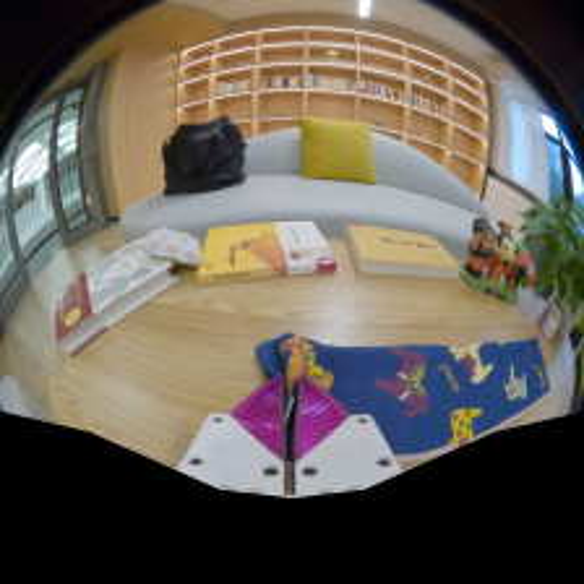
Check which of point (x=423, y=439) and point (x=285, y=147) is farther from the camera. point (x=285, y=147)
I want the one farther from the camera, point (x=246, y=157) or point (x=345, y=212). point (x=246, y=157)
Checking: how far is point (x=389, y=215) from my camera right now (metres)? A rough figure will do. Digits only. 0.73
Which of point (x=358, y=181) and point (x=189, y=147) is at the front, depth-wise? point (x=189, y=147)
What's the as-the-crow-flies distance from point (x=285, y=147) to point (x=345, y=212) (metres)? A rough figure will do. Digits only. 0.65
